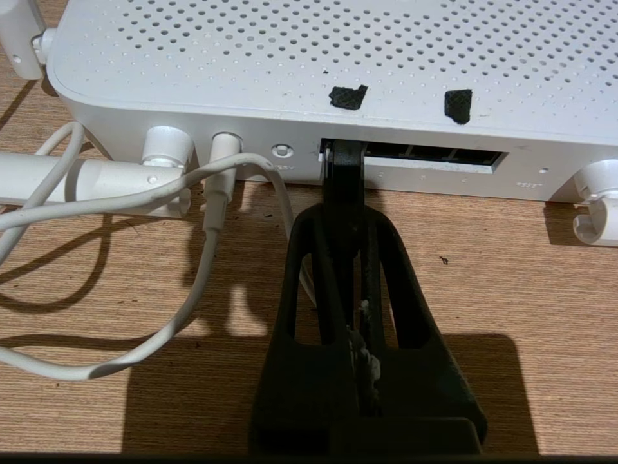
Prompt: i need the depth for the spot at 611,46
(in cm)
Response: 13.5

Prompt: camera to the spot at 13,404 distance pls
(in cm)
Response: 11.0

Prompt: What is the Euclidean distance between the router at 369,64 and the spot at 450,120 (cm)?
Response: 2.8

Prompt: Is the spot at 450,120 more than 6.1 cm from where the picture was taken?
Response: yes

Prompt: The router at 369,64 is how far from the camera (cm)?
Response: 12.3

